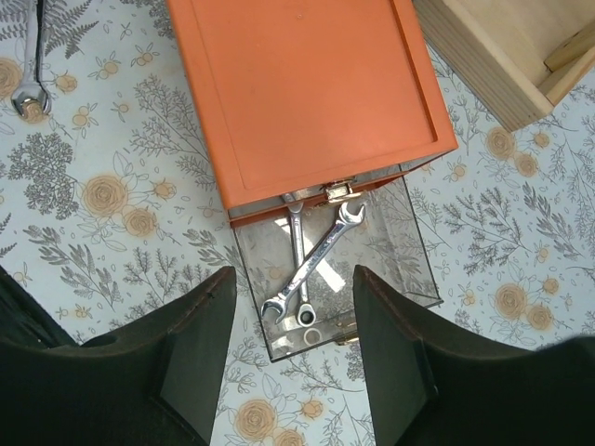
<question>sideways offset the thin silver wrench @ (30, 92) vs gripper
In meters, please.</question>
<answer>0.254 left</answer>
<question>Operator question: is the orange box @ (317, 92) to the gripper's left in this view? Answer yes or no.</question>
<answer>no</answer>
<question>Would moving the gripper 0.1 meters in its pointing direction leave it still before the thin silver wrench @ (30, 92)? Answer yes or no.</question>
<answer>yes</answer>
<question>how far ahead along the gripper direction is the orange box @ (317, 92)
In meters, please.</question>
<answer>0.137</answer>
